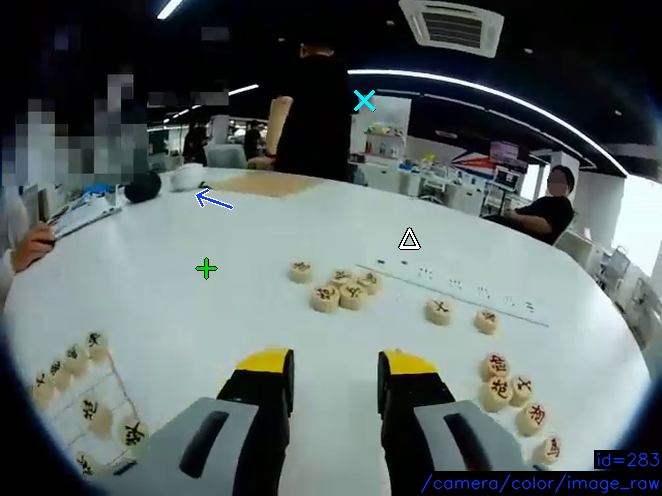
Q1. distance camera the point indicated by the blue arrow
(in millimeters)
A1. 533 mm

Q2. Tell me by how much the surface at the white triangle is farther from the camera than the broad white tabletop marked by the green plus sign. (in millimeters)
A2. 155 mm

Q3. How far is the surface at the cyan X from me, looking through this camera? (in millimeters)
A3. 3490 mm

